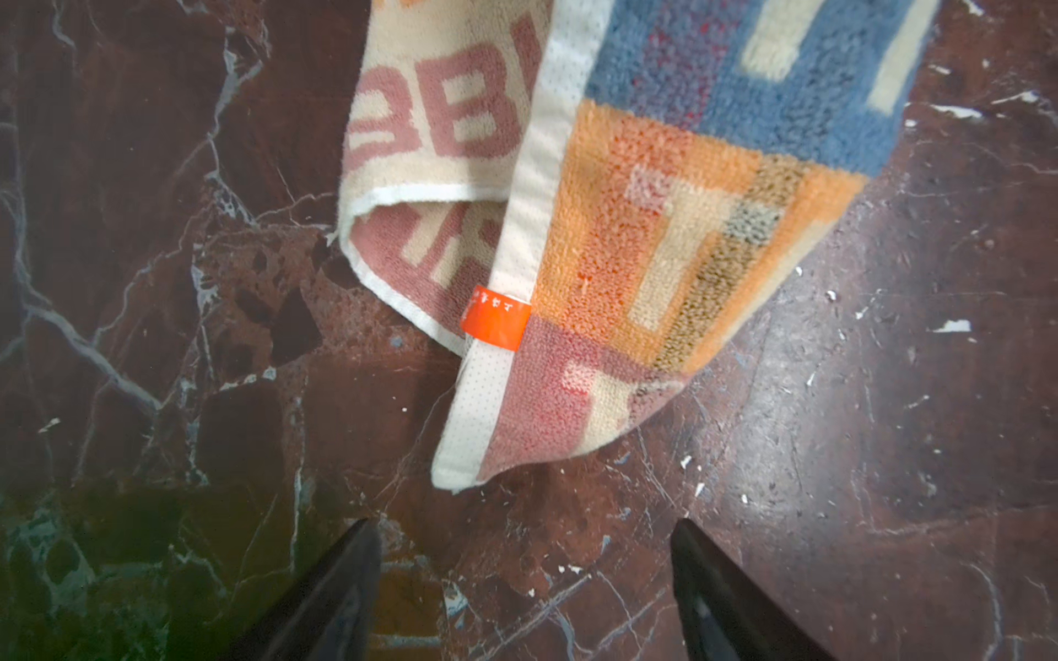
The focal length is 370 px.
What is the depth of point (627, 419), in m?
0.127
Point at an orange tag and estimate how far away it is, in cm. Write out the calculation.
Position in the image: (497, 315)
Edges: (466, 308), (524, 329)
Size in the image = √((524 − 466)² + (329 − 308)²) = 62 px
Actual size ≈ 2.0 cm
Distance = focal length × actual size ÷ size in the image = 370 × 2.0 ÷ 62 = 11.9 cm
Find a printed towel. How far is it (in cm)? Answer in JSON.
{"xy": [674, 134], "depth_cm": 8.2}
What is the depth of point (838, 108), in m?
0.074
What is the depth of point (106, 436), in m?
0.170
